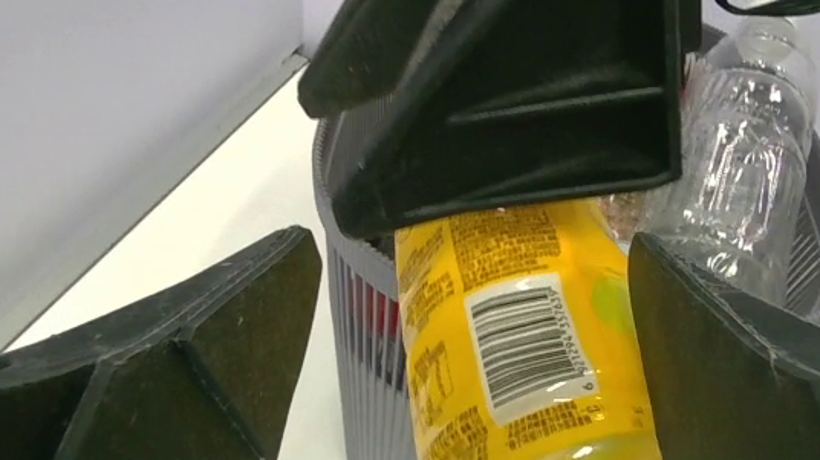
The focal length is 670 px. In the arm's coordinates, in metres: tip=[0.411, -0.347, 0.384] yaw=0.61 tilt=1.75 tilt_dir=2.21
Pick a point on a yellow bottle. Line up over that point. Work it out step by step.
Yellow bottle: at (528, 396)
Where the gripper would land: (465, 264)
Gap right in the image ≈ 0.014 m
Gap up in the image ≈ -0.033 m
Image right, in the arm's axes = (cos(yaw), sin(yaw)) = (cos(0.61), sin(0.61)) = (0.820, 0.573)
Image up, in the arm's axes = (-sin(yaw), cos(yaw)) = (-0.573, 0.820)
Move = gap right · image right + gap up · image up = 0.014 · (0.820, 0.573) + (-0.033) · (-0.573, 0.820) = (0.030, -0.019) m
New position = tip + move = (0.411, -0.347) + (0.030, -0.019) = (0.441, -0.366) m
Length of the move = √(0.030² + (-0.019)²) = 0.036 m
Already lined up (within 0.02 m)? 0.036 ≥ 0.02, so no
